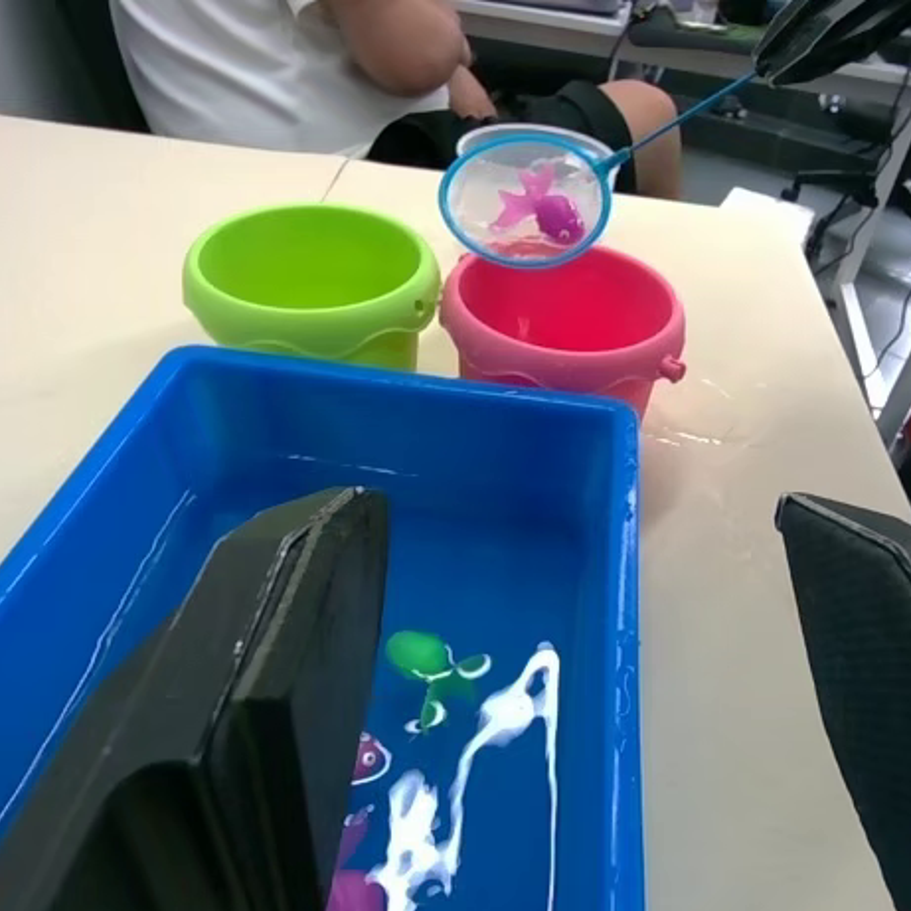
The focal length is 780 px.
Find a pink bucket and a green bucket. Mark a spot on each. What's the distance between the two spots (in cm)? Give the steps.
Pink bucket: at (589, 325), depth ≈ 43.7 cm
Green bucket: at (327, 281), depth ≈ 43.6 cm
Offset across the image ≈ 15.0 cm
Depth offset = 43.7 - 43.6 = 0.1 cm
Total distance = sqrt(offset across the image^2 + depth offset^2) = sqrt(15.0^2 + 0.1^2) = 15.0 cm
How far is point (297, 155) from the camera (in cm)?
76.2
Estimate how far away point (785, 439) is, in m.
0.471
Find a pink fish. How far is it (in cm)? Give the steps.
Location: (554, 212)
Edge pixels: (499, 192), (576, 210)
Apparent span = sqrt((576 - 499)^2 + (210 - 192)^2) = 79 px
Physical span ≈ 3.8 cm
Distance = focal length * physical span / apparent span = 780 * 3.8 / 79 = 37.5 cm
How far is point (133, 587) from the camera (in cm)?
29.7
